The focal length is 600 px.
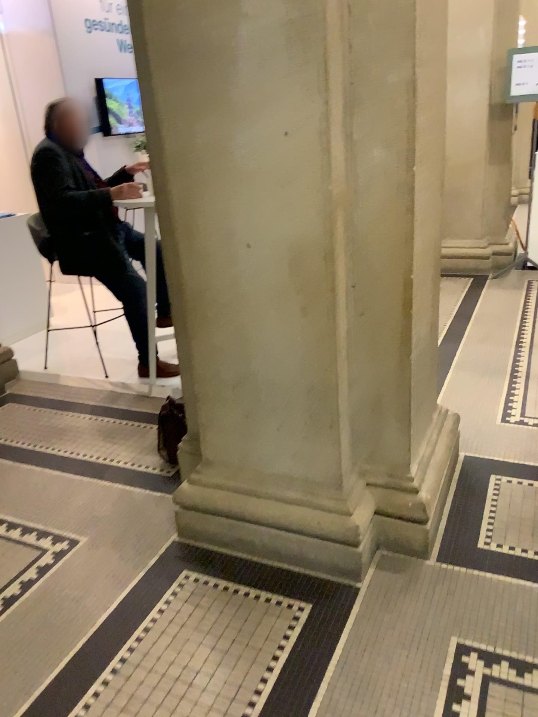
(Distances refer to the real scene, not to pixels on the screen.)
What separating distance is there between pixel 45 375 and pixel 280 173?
2.72 meters

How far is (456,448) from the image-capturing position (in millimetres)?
2537

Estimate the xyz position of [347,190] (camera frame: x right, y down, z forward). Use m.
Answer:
(0.23, -0.50, 1.79)

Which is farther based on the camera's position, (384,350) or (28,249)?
(28,249)

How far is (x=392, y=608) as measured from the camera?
73.1 inches

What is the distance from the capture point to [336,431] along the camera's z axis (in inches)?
75.1

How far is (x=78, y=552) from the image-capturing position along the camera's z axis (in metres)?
2.22

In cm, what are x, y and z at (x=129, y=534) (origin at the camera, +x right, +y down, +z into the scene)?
(-55, 69, 231)

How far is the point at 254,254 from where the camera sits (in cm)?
179

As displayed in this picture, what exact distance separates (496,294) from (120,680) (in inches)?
160

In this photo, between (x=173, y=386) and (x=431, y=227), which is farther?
(x=173, y=386)

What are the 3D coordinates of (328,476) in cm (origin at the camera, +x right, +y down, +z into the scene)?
(19, 40, 198)

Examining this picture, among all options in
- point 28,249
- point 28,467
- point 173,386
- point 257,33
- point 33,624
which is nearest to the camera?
point 257,33

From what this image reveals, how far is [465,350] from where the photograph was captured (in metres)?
3.74

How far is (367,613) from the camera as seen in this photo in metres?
1.85

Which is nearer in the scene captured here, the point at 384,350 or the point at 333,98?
the point at 333,98

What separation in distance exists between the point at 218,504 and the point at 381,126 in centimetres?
136

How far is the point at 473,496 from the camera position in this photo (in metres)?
2.35

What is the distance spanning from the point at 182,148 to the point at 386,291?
2.46 feet

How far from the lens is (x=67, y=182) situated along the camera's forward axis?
10.5ft

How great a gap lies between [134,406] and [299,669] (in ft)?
6.46

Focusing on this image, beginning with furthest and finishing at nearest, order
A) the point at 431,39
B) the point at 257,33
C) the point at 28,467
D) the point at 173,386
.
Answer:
the point at 173,386, the point at 28,467, the point at 431,39, the point at 257,33

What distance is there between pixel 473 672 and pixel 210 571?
91 cm
